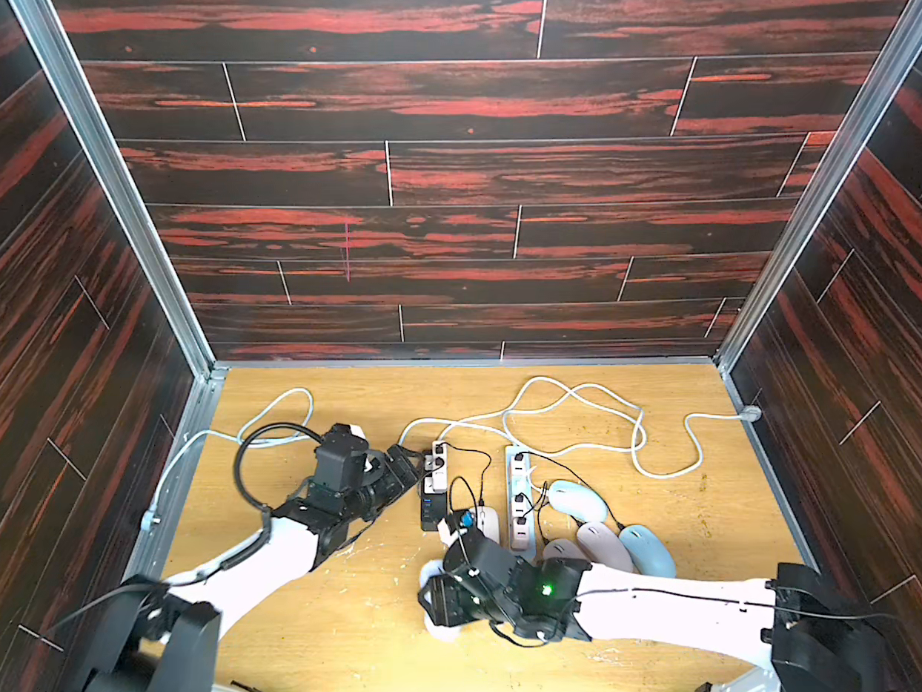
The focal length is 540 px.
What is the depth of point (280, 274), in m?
1.067
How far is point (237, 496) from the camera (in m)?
0.756
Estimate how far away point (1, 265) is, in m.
0.691
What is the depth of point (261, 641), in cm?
85.5
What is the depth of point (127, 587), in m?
0.434
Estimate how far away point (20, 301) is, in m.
0.726
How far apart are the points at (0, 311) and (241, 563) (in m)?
0.486
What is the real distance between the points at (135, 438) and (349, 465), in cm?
53.4
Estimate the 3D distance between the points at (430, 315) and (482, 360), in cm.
18.0
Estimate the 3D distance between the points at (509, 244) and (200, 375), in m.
0.761
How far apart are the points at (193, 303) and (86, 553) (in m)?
0.529
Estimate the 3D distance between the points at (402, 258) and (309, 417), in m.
0.376
